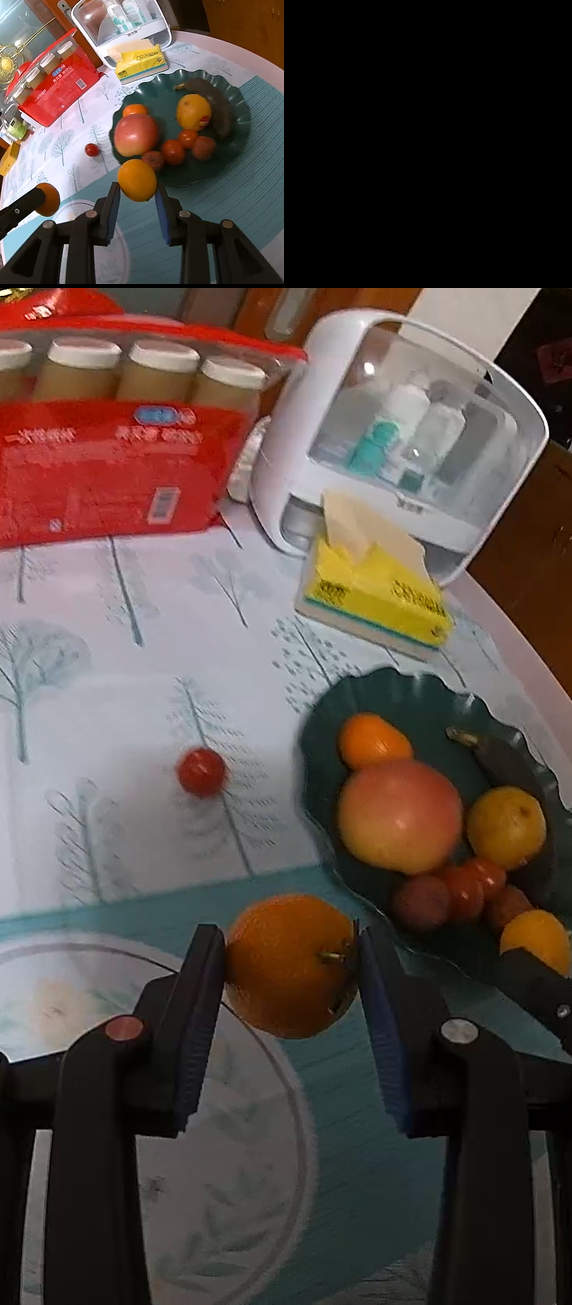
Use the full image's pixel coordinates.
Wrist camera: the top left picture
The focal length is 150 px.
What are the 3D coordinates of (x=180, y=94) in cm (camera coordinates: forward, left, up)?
(27.2, -7.6, 9.4)

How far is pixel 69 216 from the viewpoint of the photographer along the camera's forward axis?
230 millimetres

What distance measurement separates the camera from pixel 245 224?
12.5cm

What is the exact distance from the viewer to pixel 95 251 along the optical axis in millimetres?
176

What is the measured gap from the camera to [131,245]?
0.167 meters

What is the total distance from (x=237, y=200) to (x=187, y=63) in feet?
1.096

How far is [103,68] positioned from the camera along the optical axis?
532 mm

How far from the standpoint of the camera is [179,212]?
0.259 feet

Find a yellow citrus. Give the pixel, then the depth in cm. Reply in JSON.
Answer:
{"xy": [194, 111], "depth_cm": 18.1}

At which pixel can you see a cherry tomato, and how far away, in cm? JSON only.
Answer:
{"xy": [92, 149], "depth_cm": 26.9}

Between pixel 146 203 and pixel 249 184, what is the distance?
148mm

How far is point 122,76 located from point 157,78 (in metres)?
0.113

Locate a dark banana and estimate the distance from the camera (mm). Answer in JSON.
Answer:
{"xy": [215, 103], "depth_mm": 195}

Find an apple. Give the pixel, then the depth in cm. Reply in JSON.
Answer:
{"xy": [135, 134], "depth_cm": 19.2}

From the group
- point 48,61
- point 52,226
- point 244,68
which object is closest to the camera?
point 52,226

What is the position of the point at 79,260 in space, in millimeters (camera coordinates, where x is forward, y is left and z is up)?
(41, 25, -48)

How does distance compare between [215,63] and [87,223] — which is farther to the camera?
[215,63]

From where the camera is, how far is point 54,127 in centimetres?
44.1

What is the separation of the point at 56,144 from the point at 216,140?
405 mm

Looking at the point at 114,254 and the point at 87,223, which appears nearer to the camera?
the point at 87,223

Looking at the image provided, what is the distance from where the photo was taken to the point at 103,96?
39.6cm
